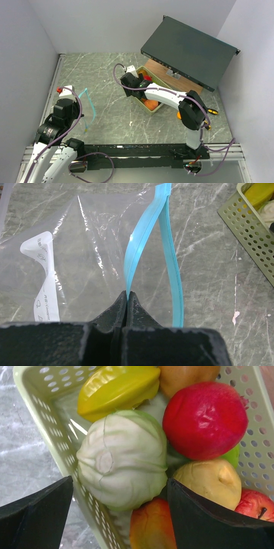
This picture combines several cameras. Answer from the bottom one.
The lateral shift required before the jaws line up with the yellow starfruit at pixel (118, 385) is 0.2 centimeters left.
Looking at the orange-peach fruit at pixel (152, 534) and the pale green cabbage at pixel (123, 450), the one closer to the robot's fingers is the pale green cabbage.
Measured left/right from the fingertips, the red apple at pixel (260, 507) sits 16.1 centimeters right.
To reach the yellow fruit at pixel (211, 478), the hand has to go right.
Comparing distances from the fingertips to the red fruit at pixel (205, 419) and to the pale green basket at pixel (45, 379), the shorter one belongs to the red fruit.
